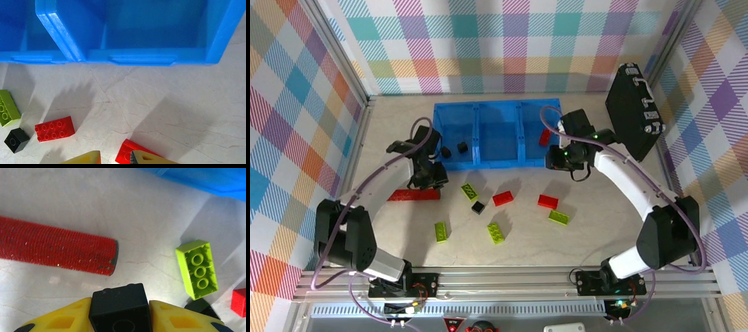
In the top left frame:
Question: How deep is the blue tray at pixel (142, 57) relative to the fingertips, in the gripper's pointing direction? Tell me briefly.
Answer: Around 4.2 inches forward.

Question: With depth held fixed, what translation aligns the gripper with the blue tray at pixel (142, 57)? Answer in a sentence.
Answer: Move 1.2 inches to the right and 1.4 inches up to align with the blue tray at pixel (142, 57).

